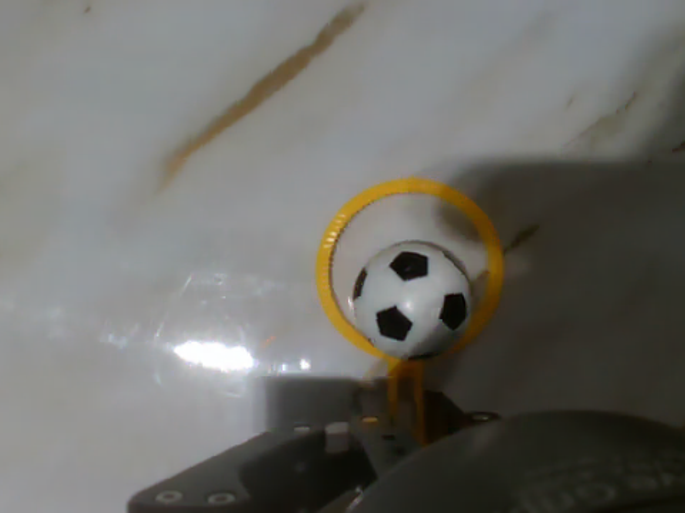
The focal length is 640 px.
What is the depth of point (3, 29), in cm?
24.3
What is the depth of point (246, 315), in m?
0.236
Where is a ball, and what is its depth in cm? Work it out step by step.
Location: (411, 291)
Endpoints: (374, 345), (451, 255)
Apparent span = sqrt((451 - 374)**2 + (345 - 255)**2) = 118 px
Physical span ~ 4.2 cm
Depth = focal length * physical span / apparent span = 640 * 4.2 / 118 = 22.8 cm
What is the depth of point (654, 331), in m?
0.228
